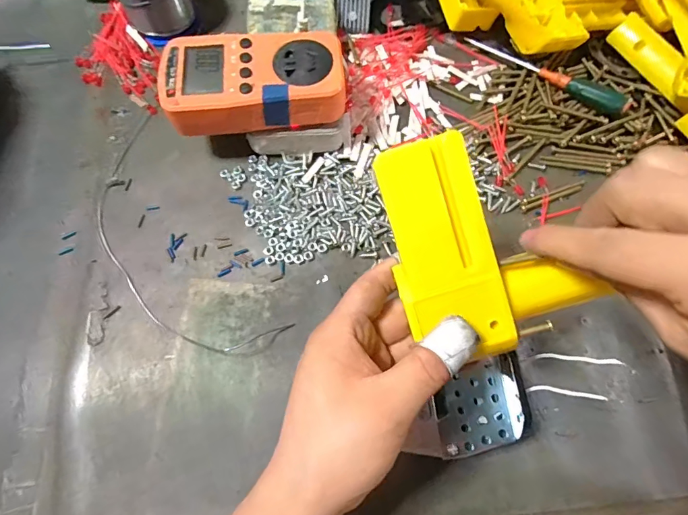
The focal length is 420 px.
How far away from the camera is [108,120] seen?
34.8 centimetres

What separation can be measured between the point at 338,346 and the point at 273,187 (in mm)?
175

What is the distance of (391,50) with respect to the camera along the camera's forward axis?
37.6cm

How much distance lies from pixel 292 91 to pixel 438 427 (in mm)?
239

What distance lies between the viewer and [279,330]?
293mm

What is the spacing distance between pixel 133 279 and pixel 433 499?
25.1 centimetres

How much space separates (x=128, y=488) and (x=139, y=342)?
89mm

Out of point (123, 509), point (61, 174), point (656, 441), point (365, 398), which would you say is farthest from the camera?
point (61, 174)

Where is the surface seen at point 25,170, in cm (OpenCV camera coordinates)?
(-25.6, -7.0, 33.5)

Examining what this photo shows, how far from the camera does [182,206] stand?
32.7 cm

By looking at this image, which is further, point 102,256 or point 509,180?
point 509,180

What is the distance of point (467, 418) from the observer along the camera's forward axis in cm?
25.3

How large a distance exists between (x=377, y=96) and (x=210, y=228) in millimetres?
177

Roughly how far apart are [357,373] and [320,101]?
19.2cm

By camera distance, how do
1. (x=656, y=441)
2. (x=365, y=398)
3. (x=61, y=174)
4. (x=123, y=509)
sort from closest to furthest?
1. (x=365, y=398)
2. (x=123, y=509)
3. (x=656, y=441)
4. (x=61, y=174)

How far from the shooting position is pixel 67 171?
1.088 feet

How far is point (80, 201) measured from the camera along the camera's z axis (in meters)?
0.32

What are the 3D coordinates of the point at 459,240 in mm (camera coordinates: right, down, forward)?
(54, -8, 194)

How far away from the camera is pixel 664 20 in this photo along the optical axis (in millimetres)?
358

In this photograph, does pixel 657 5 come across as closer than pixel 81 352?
No

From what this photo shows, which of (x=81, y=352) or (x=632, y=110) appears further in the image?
(x=632, y=110)

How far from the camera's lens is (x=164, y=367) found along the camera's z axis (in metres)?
0.28

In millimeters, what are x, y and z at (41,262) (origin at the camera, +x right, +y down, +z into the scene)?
(-221, 4, 304)
